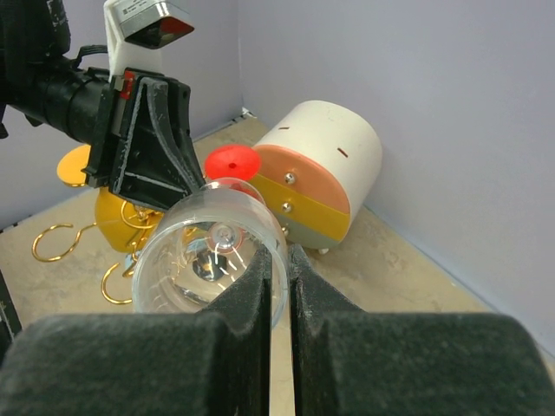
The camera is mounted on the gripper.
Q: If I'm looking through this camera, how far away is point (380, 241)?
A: Point (380, 241) sits 758 millimeters from the camera.
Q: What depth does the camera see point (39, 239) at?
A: Point (39, 239) has a depth from the camera of 727 millimeters.
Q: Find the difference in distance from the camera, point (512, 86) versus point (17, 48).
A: The offset in depth of point (512, 86) relative to point (17, 48) is 219 millimeters.
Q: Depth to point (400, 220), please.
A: The camera sees point (400, 220) at a depth of 769 millimeters.
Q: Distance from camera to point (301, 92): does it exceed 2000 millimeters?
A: Nope.
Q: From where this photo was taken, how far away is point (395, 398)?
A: Point (395, 398) sits 30 millimeters from the camera.
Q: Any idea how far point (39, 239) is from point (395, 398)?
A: Measured point to point, point (39, 239) and point (395, 398) are 882 millimeters apart.
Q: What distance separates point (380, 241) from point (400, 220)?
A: Between point (380, 241) and point (400, 220), the distance is 68 millimeters.
